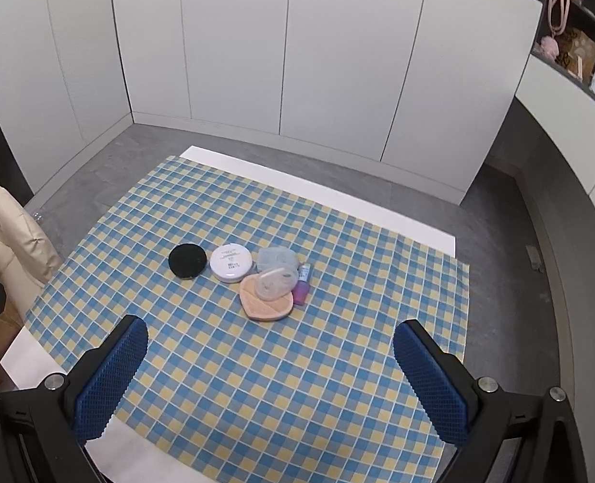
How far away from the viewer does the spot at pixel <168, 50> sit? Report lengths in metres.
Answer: around 1.054 m
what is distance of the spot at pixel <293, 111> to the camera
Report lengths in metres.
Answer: around 1.172 m
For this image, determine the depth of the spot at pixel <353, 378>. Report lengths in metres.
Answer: around 0.316 m
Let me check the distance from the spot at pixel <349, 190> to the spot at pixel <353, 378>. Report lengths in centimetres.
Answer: around 99.9 cm
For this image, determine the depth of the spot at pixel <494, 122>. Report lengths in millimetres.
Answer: around 907 mm
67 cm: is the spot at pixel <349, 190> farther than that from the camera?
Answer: yes
